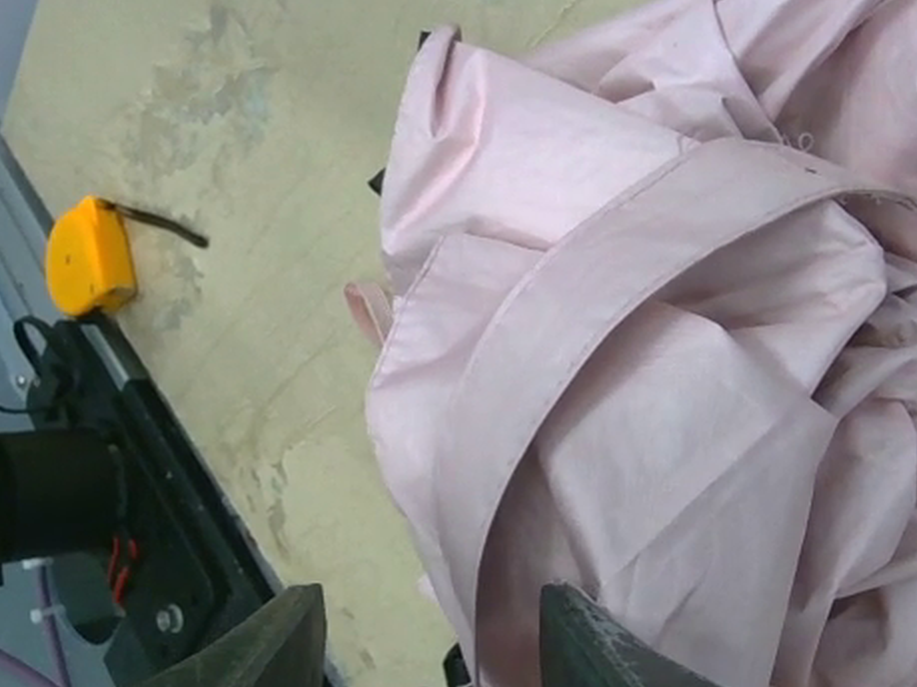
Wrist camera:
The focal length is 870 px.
Input: Left of the end effector or right of it, where's the pink strap near (738, 182)?
(1) right
(2) left
Output: (1)
Input: Would moving the gripper 1.6 inches in its pointing direction leave it still before the pink strap near (738, 182)?
(1) No
(2) Yes
Output: (2)
Input: How far is the pink fabric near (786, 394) laterally from where the fingertips are?
(1) right: 2 inches
(2) left: 2 inches
Output: (1)
